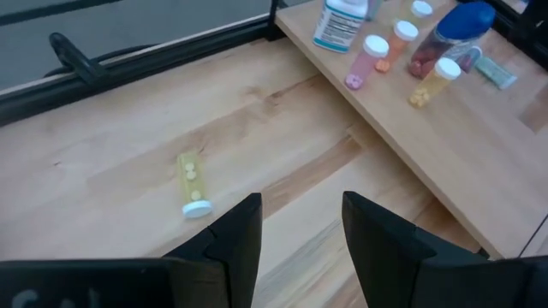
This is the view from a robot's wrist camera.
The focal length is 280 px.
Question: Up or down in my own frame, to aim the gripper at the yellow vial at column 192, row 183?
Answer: down

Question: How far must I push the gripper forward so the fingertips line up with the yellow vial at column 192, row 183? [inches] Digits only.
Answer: 6.4

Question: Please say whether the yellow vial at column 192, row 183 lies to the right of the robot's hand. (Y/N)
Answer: N

